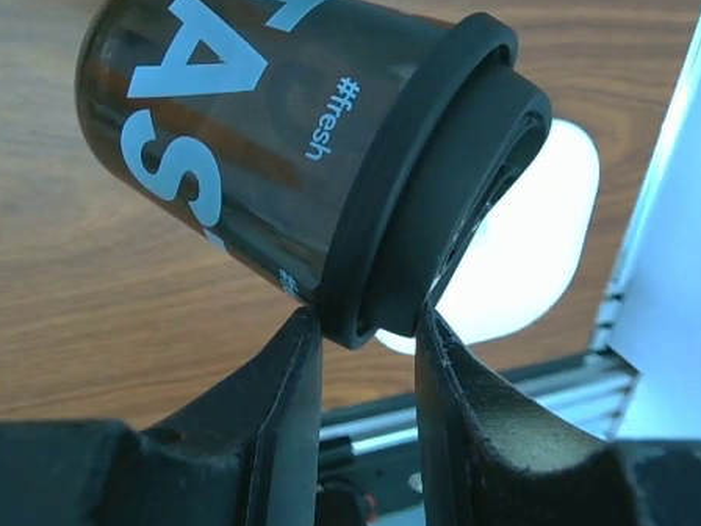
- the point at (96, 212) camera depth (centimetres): 29.4
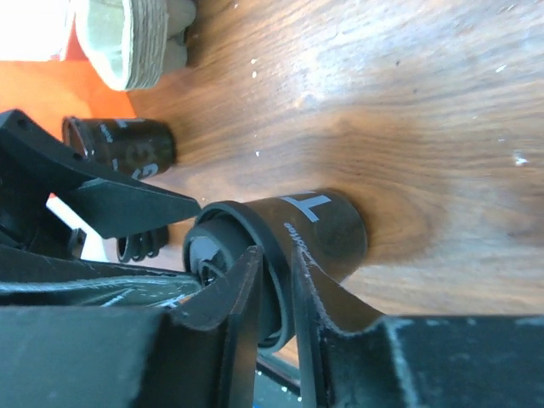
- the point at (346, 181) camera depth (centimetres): 23.1
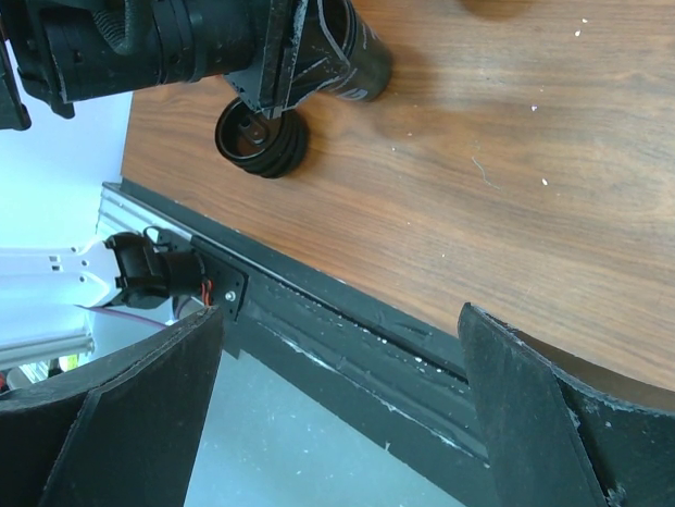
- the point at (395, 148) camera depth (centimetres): 44.2
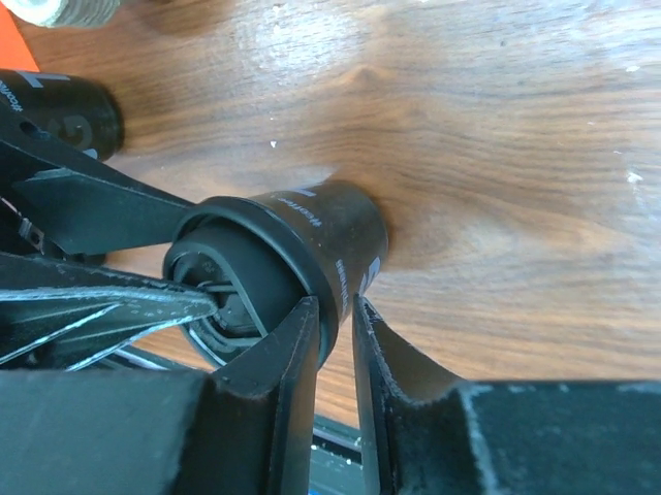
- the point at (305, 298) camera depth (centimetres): 13.9
